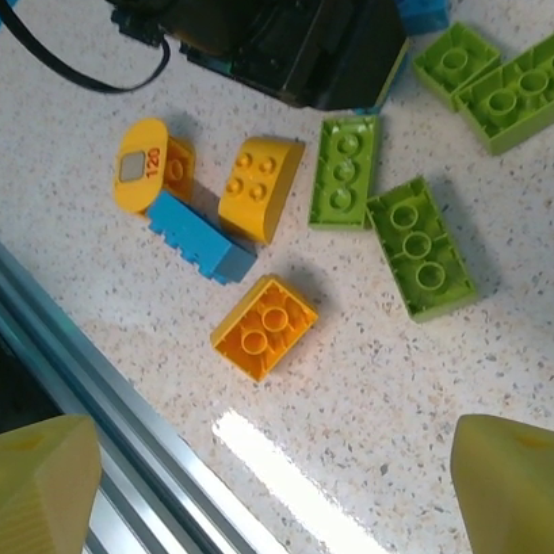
If the blue brick at pixel (x=202, y=245) stays put, does the gripper need to shift left to align with it? Return a boolean.

True

Which sideways direction, as seen in the image, moves the gripper toward the small green brick at pixel (x=428, y=267)?

Right.

